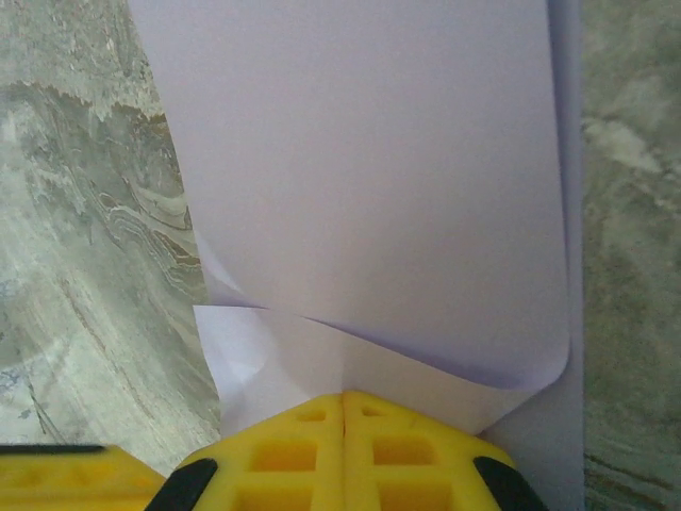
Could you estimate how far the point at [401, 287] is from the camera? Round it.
Roughly 7 cm.
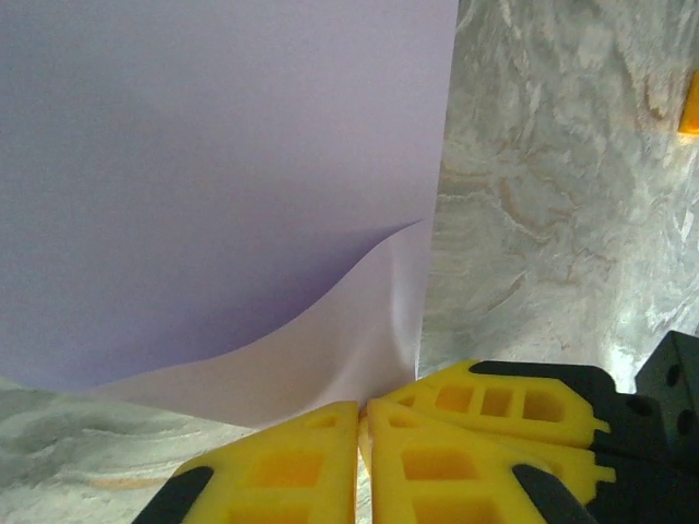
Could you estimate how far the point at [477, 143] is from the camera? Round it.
Roughly 12 cm.
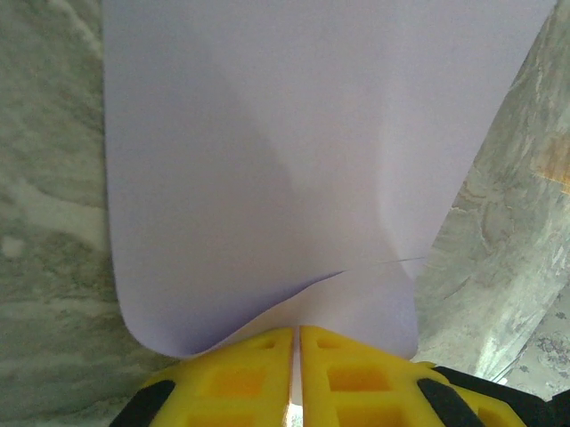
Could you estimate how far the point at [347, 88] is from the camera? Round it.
Roughly 7 cm.
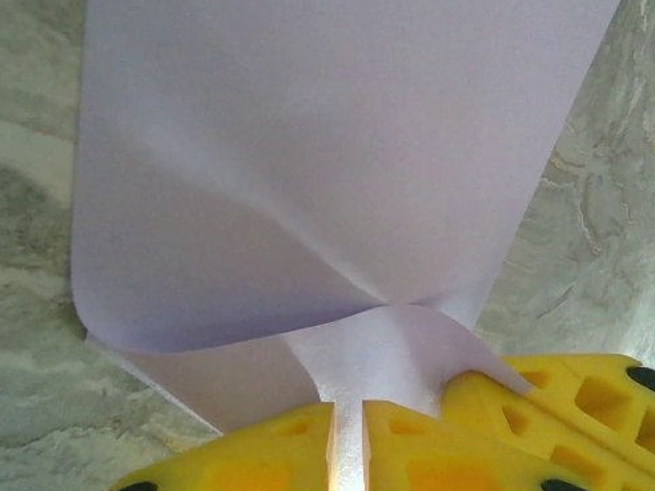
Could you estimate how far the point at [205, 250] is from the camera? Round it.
Roughly 7 cm.
